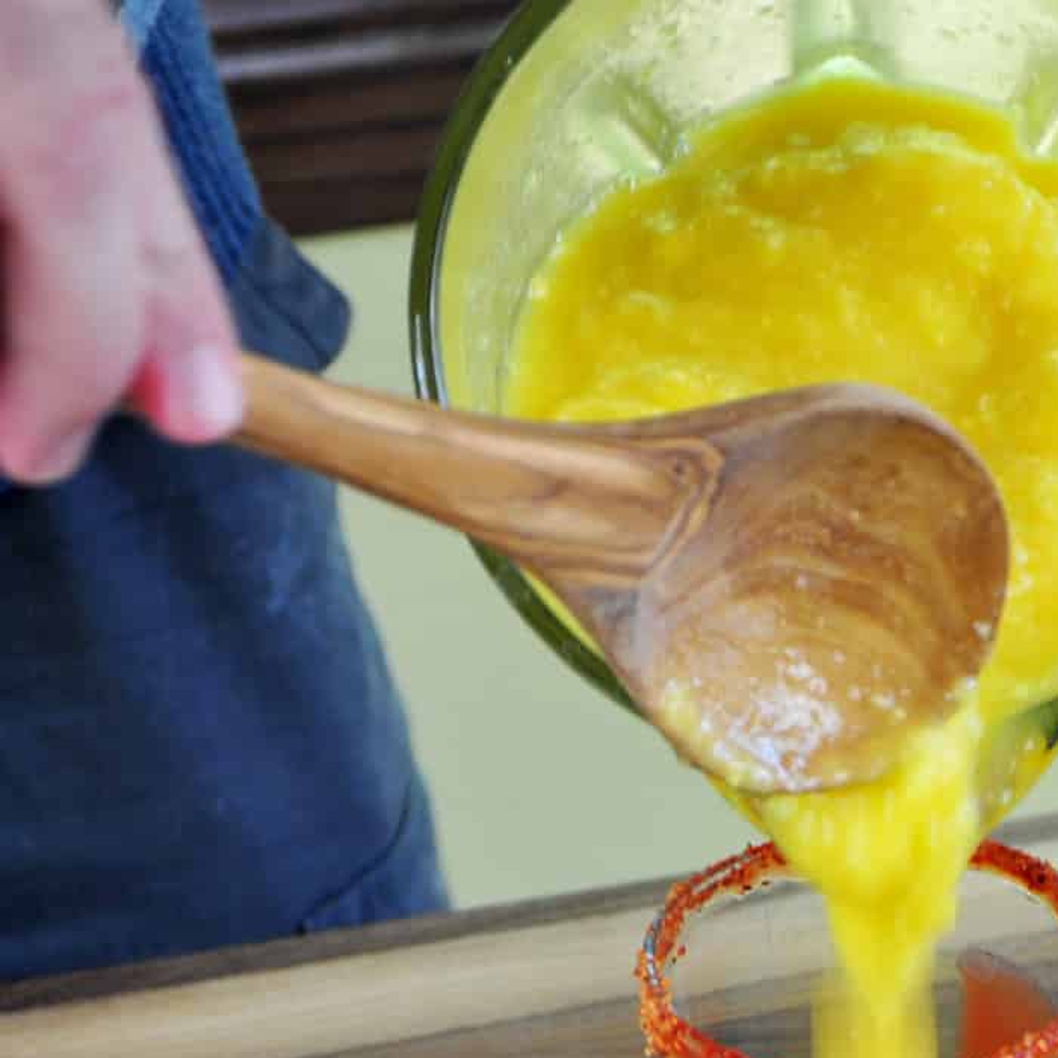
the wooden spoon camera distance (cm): 69.6
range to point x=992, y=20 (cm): 75.4
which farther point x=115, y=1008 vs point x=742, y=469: point x=115, y=1008
